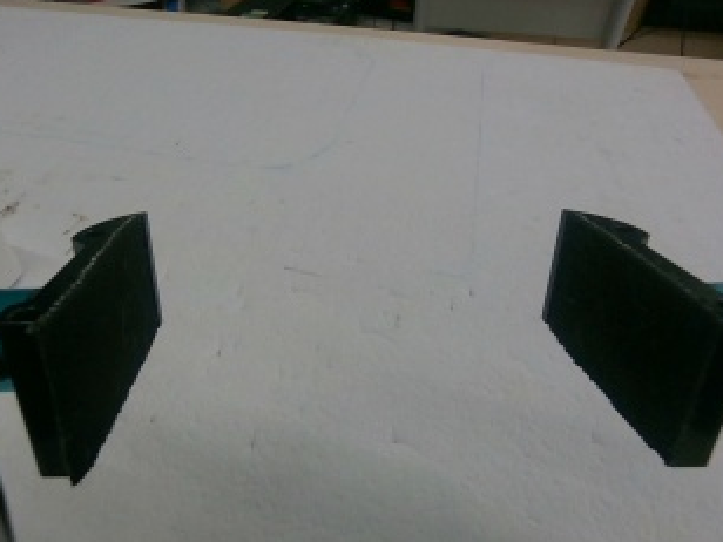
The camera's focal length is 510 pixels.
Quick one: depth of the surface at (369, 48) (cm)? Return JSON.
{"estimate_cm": 36.7}
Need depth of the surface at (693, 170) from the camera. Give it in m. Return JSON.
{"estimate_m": 0.251}
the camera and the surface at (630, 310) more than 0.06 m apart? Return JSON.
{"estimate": true}
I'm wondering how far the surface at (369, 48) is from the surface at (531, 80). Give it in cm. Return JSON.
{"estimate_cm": 11.5}
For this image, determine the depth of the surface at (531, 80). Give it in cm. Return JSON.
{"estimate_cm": 33.0}
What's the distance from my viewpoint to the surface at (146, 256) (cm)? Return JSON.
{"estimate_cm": 10.0}
